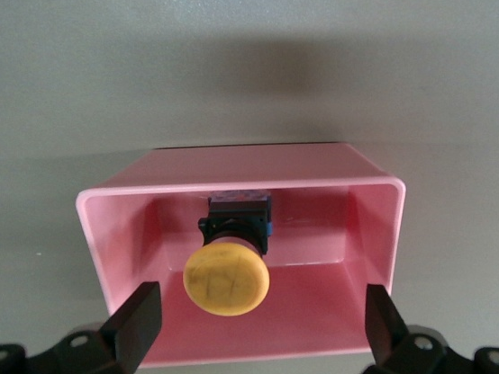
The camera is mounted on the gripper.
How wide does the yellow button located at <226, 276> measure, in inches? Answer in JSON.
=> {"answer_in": 1.5}
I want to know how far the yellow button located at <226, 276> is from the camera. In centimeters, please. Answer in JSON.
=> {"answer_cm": 15.4}
